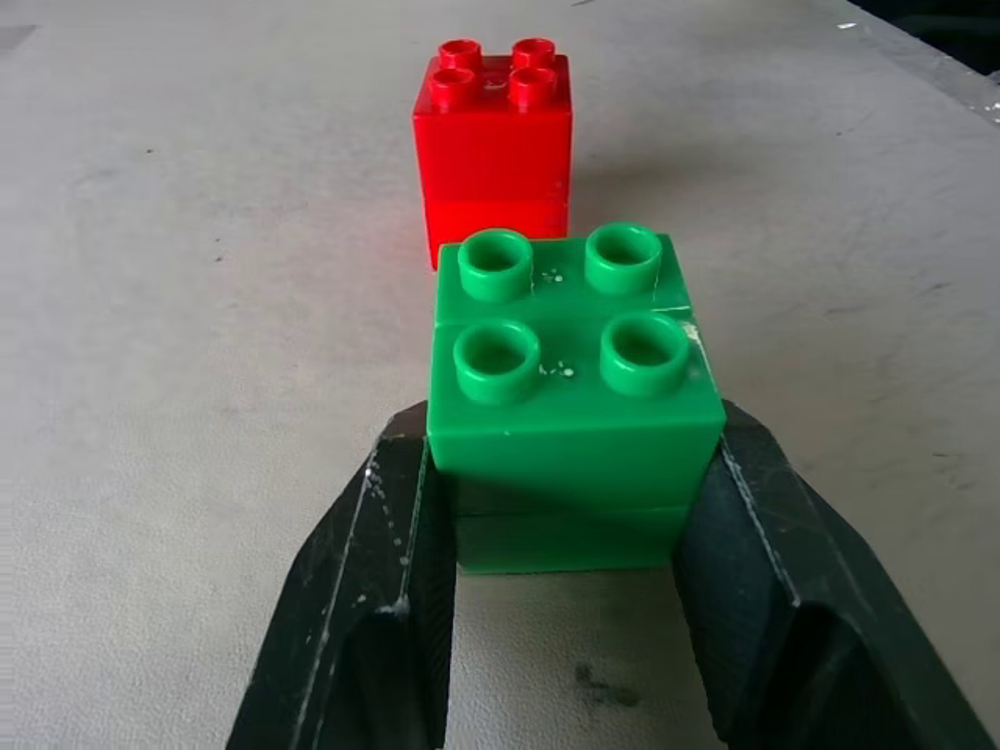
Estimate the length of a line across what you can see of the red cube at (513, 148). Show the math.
Real size ≈ 3.0 cm
Edge pixels: (416, 157), (570, 144)
Size in the image = √((570 − 416)² + (157 − 144)²) = 155 px
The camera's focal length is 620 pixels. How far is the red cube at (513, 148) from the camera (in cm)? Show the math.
Distance = focal length × real size ÷ size in the image = 620 × 3.0 ÷ 155 = 12.0 cm
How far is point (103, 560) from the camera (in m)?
0.093
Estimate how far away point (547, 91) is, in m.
0.114
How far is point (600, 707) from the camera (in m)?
0.075
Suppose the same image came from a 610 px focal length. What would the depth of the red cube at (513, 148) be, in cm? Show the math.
Distance = focal length × real size ÷ size in the image = 610 × 3.0 ÷ 155 = 11.8 cm
